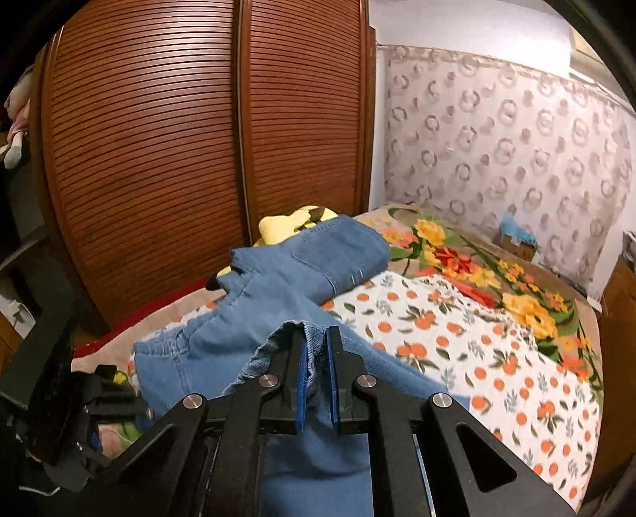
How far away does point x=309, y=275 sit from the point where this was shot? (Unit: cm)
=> 38.9 cm
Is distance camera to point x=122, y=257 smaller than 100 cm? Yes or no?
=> yes
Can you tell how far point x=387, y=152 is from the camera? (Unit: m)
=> 1.999 m
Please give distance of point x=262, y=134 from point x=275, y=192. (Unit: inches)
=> 9.6 in
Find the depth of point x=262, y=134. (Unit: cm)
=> 79.5 cm
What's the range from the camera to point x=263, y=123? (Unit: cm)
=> 77.4 cm
